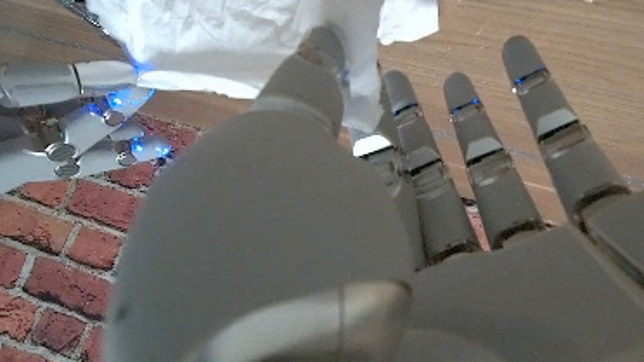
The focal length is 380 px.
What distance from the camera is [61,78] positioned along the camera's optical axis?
23.3 centimetres

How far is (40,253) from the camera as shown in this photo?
81.2 centimetres

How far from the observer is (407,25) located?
0.669 feet

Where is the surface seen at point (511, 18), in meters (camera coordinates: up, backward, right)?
(0.086, -0.200, 0.108)

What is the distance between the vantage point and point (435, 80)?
0.975 feet

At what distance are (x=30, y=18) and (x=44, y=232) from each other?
0.437 m

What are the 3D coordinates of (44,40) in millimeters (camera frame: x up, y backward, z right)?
(165, -568, -340)

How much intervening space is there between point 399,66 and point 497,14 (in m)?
0.104

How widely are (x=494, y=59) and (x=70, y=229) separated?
80.7cm

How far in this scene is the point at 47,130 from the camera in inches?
10.51

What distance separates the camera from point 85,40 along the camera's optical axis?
510 mm

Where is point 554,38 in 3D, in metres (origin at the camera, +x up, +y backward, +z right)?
(0.076, -0.200, 0.136)

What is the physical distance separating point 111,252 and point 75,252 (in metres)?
0.067

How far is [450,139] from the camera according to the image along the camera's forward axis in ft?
1.326

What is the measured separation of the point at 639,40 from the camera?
0.574 ft

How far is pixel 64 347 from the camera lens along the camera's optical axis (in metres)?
0.763
